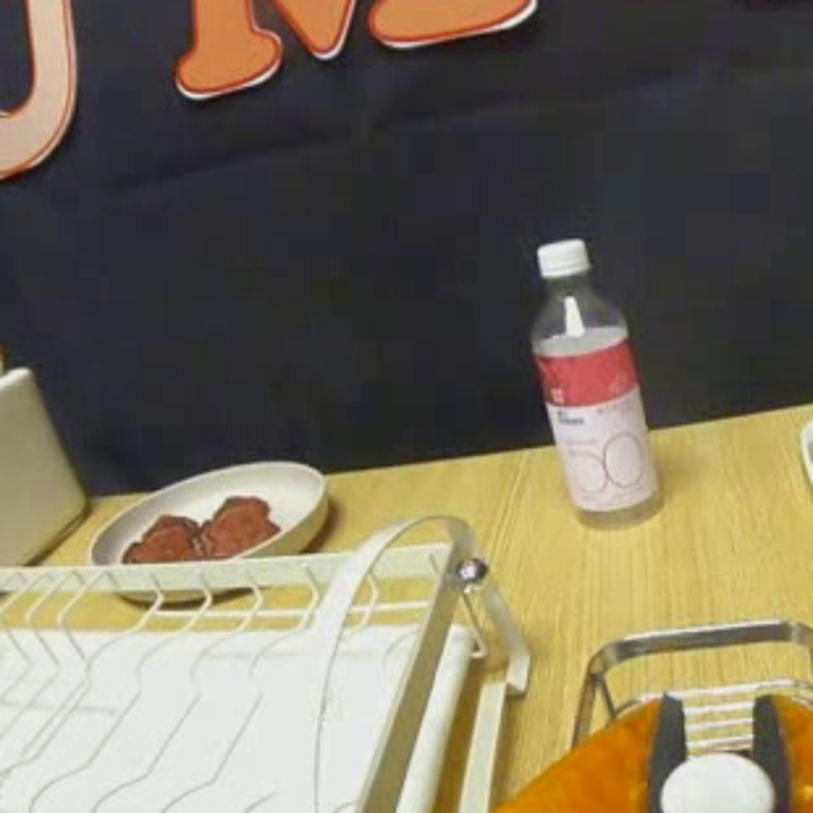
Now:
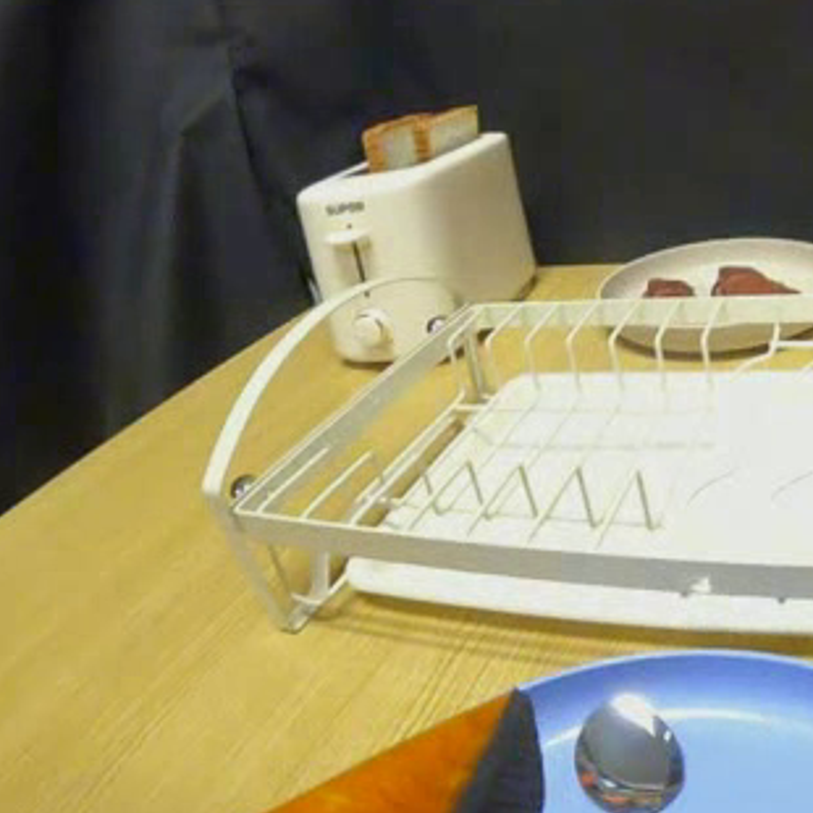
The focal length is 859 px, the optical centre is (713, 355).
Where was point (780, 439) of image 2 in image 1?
[171, 719]
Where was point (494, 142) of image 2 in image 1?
[12, 381]
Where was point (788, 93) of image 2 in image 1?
[299, 287]
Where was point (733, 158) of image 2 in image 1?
[262, 362]
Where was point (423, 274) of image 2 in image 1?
out of view
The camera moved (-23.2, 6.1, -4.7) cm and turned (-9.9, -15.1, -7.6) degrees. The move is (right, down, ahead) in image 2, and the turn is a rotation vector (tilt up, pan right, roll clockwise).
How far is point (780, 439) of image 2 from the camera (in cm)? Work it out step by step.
In image 1: (171, 719)
Lens distortion: too large to triangulate
Depth by eye ≈ 47.1 cm
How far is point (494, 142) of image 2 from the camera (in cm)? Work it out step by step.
In image 1: (12, 381)
Lens distortion: too large to triangulate
Depth by eye ≈ 70.9 cm
